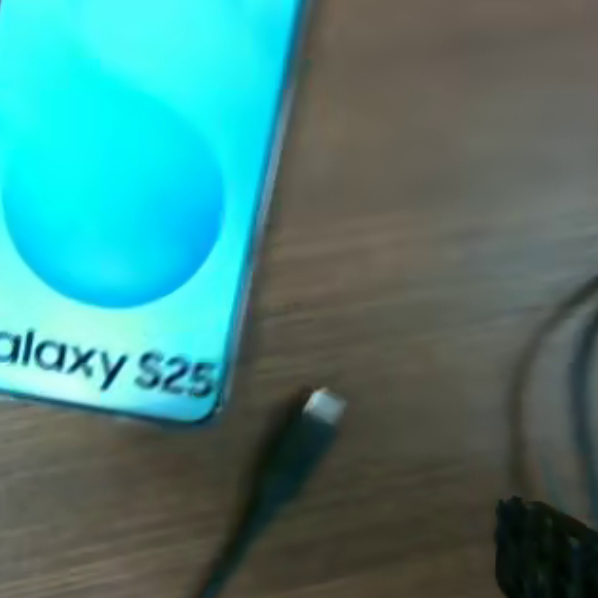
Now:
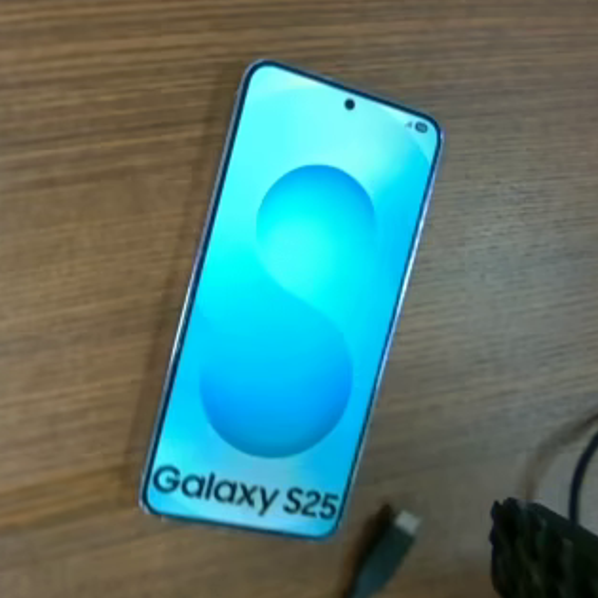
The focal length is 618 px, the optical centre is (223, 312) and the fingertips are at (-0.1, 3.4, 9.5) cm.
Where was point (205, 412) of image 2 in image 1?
[14, 246]
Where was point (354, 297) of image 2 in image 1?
[216, 85]
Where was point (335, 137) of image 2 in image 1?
out of view
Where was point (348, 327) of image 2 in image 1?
[210, 127]
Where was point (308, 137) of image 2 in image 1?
out of view
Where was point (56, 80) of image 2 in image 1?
out of view
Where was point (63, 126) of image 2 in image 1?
out of view
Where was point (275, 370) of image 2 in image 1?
[108, 188]
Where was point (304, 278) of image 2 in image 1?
[140, 61]
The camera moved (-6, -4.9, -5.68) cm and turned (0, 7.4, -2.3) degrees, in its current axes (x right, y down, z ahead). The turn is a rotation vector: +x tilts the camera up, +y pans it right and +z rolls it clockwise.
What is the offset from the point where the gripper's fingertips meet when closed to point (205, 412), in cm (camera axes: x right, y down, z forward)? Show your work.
Match in image 1: (14, 246)
Lens distortion: small
With the camera's turn undone = (14, 246) rotated by (0, -7.4, 2.3) degrees = (-76, 232)
Parallax in x = -76 − 205 = -281 px
Pixels from centre = -76 − 223 = -299 px
Depth = (focal length × move right − pixels from centre × move ahead) ÷ parallax = (618 × (-6) − (-299) × (-5.68)) ÷ (-281) = (-3708 − 1698.32) ÷ (-281) = -5406.32 ÷ (-281) = 19.2 cm
Right of the camera = (x − centre x) × depth ÷ focal length = (205 − 223) × 19.2 ÷ 618 = -0.6 cm
Down from the camera = (y − centre y) × depth ÷ focal length = (412 − 312) × 19.2 ÷ 618 = 3.1 cm
From the fingertips = (right, down, depth) − fingertips = (-0.6, 3.1, 19.2) − (-0.1, 3.4, 9.5) = (-0.5, -0.3, 9.7) cm
If I closed now, would that point be between the fingertips? no
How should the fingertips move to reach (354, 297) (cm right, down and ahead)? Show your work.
Match in image 1: (216, 85)
Lens distortion: small
With the camera's turn undone = (216, 85) rotated by (0, -7.4, 2.3) degrees = (145, 81)
Parallax in y = 81 − 297 = -216 px
Pixels from centre = 81 − 312 = -231 px
Depth = (focal length × move down − pixels from centre × move ahead) ÷ parallax = (618 × (-4.9) − (-231) × (-5.68)) ÷ (-216) = (-3028.2 − 1312.08) ÷ (-216) = -4340.28 ÷ (-216) = 20.1 cm
Right of the camera = (x − centre x) × depth ÷ focal length = (354 − 223) × 20.1 ÷ 618 = 4.3 cm
Down from the camera = (y − centre y) × depth ÷ focal length = (297 − 312) × 20.1 ÷ 618 = -0.5 cm
From the fingertips = (right, down, depth) − fingertips = (4.3, -0.5, 20.1) − (-0.1, 3.4, 9.5) = (4.4, -3.9, 10.6) cm
If I closed now, would that point be between the fingertips? no
